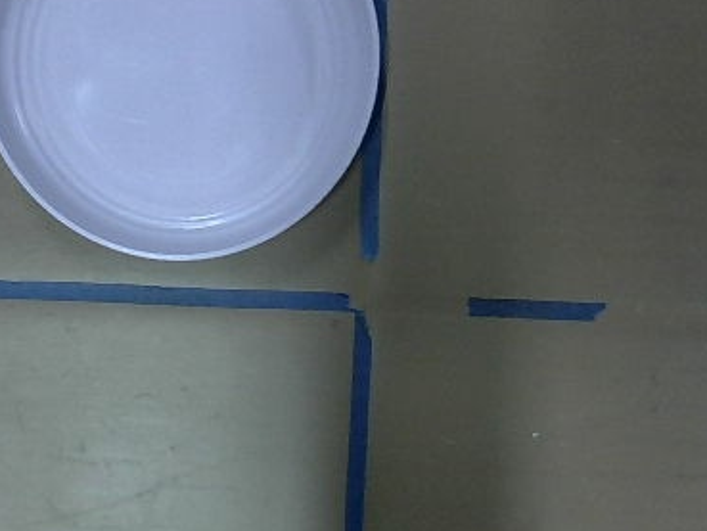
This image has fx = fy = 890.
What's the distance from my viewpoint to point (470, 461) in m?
0.488 m.

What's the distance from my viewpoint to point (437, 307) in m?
0.483 m.

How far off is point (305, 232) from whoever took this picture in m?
0.476 m.

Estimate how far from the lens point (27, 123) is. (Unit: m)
0.450 m.

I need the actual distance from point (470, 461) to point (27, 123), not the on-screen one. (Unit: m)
0.295 m.

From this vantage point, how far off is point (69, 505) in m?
0.472 m.

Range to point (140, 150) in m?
0.462 m.

